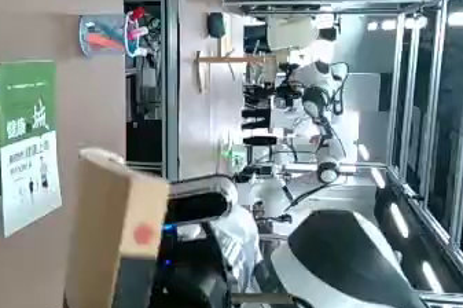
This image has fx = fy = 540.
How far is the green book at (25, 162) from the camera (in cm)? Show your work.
Physical size ≈ 23.5 cm
Edges: (20, 62), (29, 223)
Size in pixels = √((29 - 20)² + (223 - 62)²) = 161 px
Distance = focal length · physical size / size in pixels = 540 · 23.5 / 161 = 78.8 cm
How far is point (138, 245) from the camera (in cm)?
12.4
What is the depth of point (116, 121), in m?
1.290
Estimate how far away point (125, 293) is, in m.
0.126
